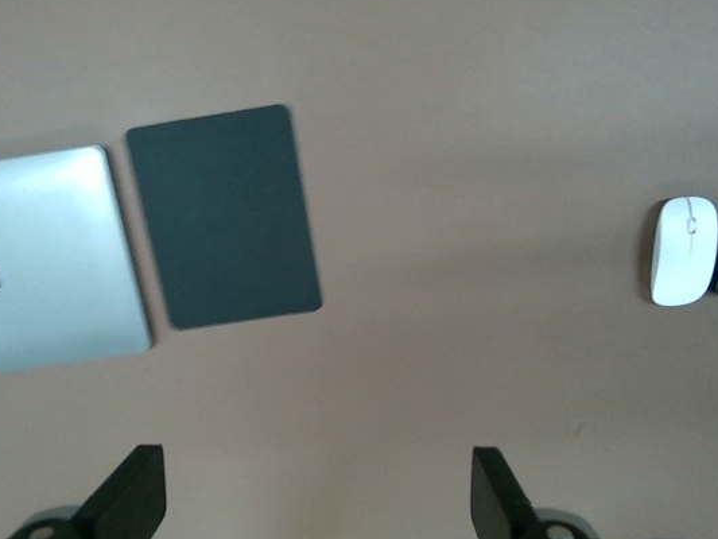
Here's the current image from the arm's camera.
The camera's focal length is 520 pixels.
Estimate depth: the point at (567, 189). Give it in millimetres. Maybe 526mm.
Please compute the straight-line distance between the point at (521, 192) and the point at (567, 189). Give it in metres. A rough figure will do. Around 0.05m, point to point.
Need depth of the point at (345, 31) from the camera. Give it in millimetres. I'd estimate 484mm.
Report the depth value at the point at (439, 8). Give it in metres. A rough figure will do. Roughly 0.48m.
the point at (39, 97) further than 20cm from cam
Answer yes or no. yes
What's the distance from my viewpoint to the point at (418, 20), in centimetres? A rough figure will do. 48cm, roughly.
